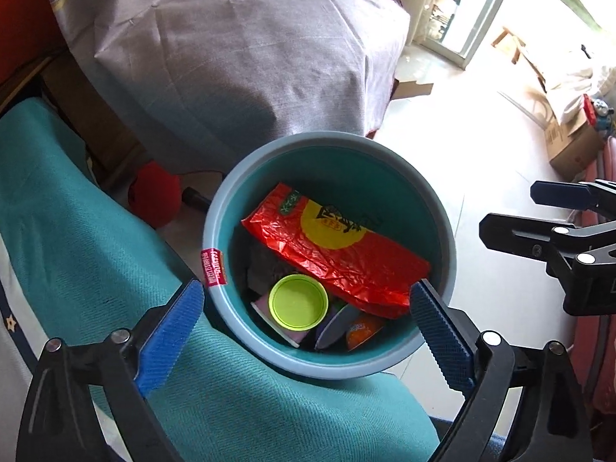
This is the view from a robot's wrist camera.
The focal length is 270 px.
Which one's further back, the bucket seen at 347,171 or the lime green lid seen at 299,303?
bucket
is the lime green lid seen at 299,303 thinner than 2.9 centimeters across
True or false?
False
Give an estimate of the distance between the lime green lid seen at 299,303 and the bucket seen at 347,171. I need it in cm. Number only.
15.6
